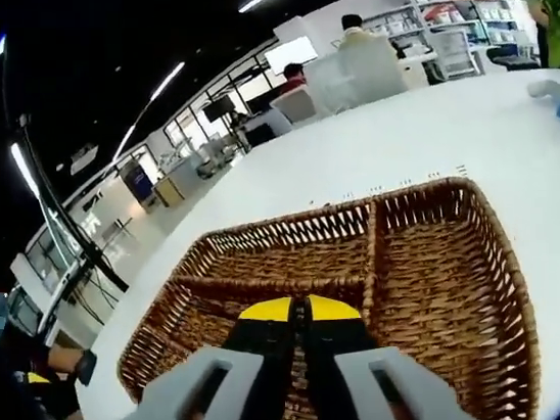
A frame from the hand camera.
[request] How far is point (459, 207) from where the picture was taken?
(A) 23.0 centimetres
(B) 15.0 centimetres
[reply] (B) 15.0 centimetres
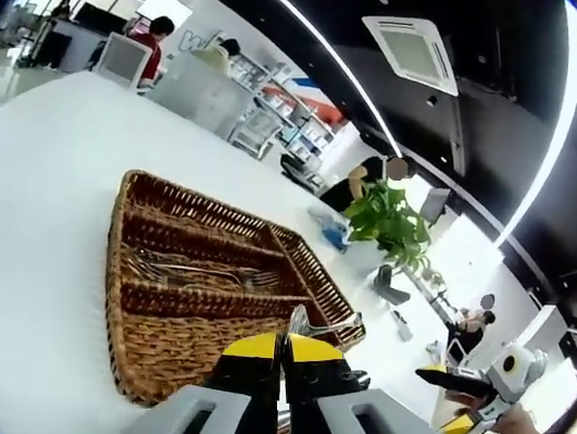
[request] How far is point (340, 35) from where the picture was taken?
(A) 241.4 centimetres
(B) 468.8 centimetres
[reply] (A) 241.4 centimetres
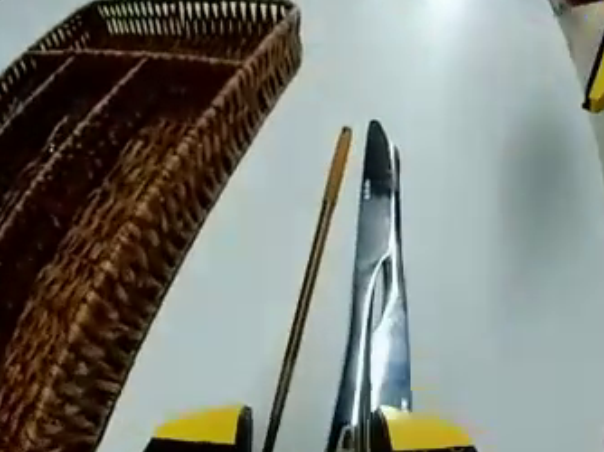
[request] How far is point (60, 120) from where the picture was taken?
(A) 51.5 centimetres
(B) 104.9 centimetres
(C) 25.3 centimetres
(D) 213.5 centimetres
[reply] (C) 25.3 centimetres
